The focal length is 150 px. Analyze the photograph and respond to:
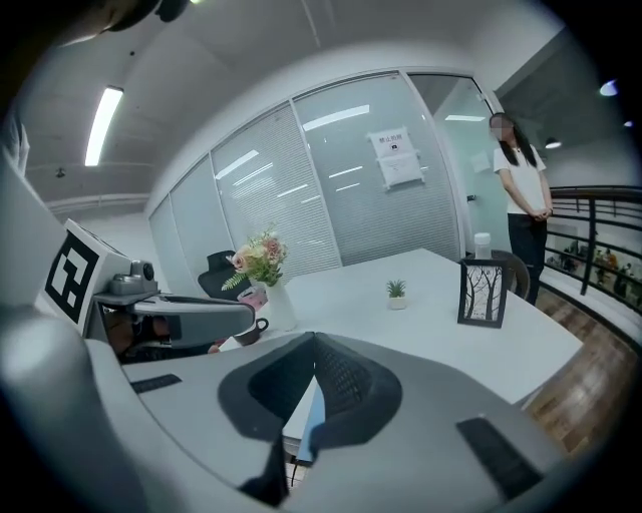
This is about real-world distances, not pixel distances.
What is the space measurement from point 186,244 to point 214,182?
1.017 metres

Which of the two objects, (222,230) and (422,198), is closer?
(422,198)

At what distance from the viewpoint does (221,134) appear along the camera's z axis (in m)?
1.230

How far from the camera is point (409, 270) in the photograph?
672mm

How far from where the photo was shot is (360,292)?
626 mm

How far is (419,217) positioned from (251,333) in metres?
1.349

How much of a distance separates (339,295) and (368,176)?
96.6 centimetres

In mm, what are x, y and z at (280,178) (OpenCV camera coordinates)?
(-340, -700, 1240)

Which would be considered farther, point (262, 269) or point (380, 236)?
point (380, 236)

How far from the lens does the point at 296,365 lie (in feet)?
0.275

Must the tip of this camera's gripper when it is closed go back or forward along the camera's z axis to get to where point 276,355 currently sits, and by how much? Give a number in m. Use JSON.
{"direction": "back", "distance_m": 0.033}

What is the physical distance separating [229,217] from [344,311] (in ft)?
5.020

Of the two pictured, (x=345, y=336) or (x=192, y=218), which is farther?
(x=192, y=218)

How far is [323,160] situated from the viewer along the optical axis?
1.129 meters

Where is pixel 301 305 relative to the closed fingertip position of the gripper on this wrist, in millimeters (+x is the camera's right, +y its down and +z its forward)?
(-71, 164, 561)

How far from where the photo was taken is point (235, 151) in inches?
49.44

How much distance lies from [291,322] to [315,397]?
0.272m

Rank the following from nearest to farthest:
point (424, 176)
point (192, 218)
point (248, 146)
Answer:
1. point (424, 176)
2. point (248, 146)
3. point (192, 218)

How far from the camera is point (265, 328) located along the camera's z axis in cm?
50.9

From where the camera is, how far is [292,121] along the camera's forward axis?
107.6 centimetres

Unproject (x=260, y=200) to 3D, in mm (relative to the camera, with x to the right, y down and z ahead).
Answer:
(-551, -536, 1333)

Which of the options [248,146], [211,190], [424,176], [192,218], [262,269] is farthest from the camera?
[192,218]

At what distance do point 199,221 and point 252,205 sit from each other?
2.840 ft

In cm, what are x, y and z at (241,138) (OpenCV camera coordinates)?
(-78.5, -120.8, 120.8)

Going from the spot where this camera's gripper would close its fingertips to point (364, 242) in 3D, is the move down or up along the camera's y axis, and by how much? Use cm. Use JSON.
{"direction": "up", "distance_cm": 17.4}

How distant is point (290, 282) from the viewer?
1.105 m

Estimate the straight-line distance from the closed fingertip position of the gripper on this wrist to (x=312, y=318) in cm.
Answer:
46.0
